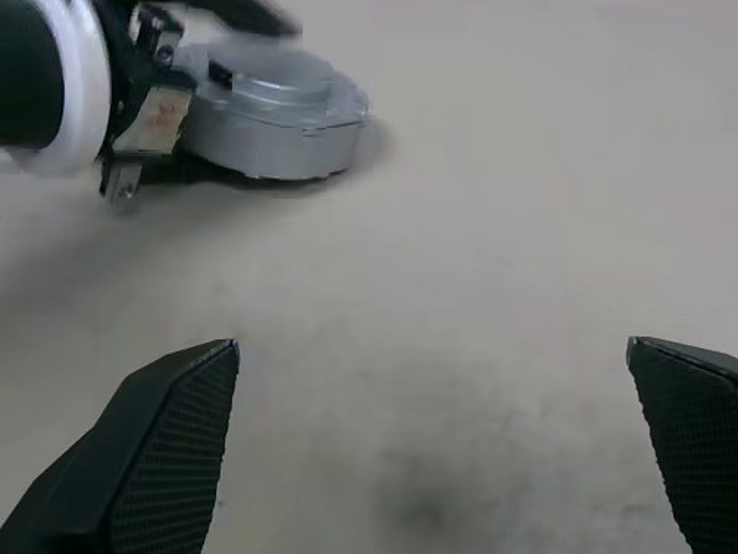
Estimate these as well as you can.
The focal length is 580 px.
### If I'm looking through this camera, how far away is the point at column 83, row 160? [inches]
7.8 inches

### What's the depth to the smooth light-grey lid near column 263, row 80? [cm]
22.9 centimetres

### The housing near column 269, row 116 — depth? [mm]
228 millimetres

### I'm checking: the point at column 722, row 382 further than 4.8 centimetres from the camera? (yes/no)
Yes

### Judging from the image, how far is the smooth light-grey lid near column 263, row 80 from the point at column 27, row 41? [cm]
8.3 centimetres

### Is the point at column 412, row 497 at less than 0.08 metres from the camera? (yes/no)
No

